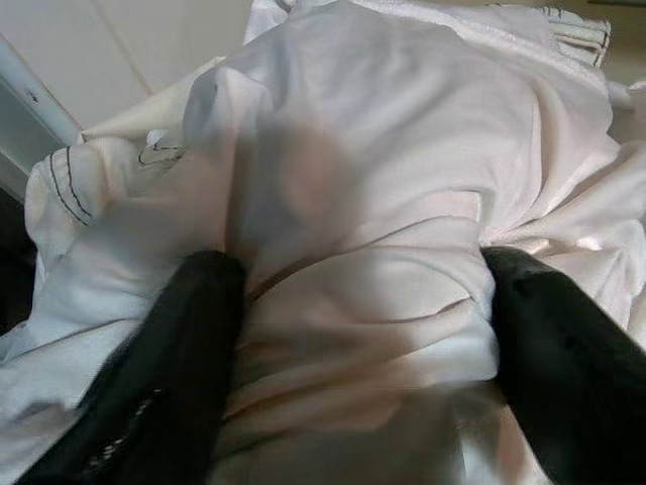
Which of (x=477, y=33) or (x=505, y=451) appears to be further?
(x=477, y=33)

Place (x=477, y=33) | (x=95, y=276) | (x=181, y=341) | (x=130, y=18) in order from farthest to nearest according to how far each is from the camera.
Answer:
(x=130, y=18) > (x=477, y=33) > (x=95, y=276) > (x=181, y=341)

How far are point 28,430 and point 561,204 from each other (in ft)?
0.447

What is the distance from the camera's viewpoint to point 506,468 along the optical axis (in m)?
0.075

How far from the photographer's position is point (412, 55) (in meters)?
0.104

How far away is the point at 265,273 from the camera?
3.50 inches

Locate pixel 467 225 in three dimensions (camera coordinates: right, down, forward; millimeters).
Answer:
(30, -2, 85)

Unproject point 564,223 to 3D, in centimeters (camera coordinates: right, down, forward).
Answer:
(6.5, -0.4, 10.9)

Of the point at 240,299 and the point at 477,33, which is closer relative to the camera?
the point at 240,299

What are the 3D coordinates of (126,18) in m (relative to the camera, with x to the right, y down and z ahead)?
(-0.125, -0.139, 0.259)

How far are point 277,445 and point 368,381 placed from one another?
19 mm

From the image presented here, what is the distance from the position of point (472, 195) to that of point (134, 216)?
7.9 centimetres

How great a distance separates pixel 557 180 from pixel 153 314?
104 millimetres

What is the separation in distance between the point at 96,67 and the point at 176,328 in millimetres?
286

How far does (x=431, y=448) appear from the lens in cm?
6.9

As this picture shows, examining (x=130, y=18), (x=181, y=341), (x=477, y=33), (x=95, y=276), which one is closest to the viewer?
(x=181, y=341)

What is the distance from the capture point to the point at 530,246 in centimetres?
10.4

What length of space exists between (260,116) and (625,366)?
0.282ft

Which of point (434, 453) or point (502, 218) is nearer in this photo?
point (434, 453)

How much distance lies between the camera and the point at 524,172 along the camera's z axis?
0.099 meters

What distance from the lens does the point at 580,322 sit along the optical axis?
6.6 centimetres

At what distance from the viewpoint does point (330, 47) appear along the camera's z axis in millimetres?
107

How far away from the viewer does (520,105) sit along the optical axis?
0.102 m
